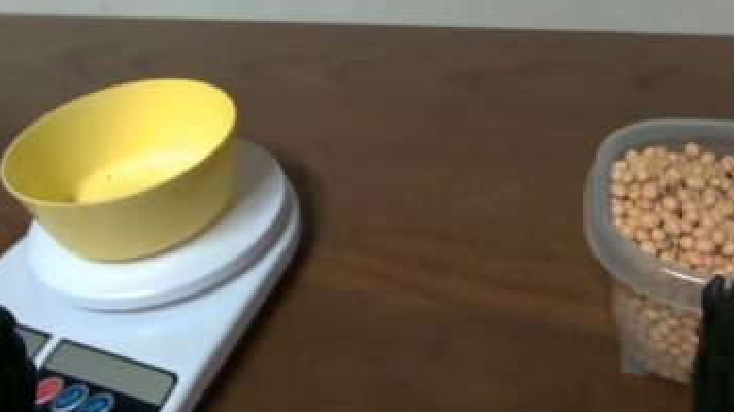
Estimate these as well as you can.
### Moving the bowl at 116,172 away from the photo's centre by pushing: which side is the pusher on, right or left?
right

### In photo terms, if a rope tied to the blue button at 97,404 is pulled rightwards, does the blue button at 97,404 move toward the centre or away from the centre?
toward the centre

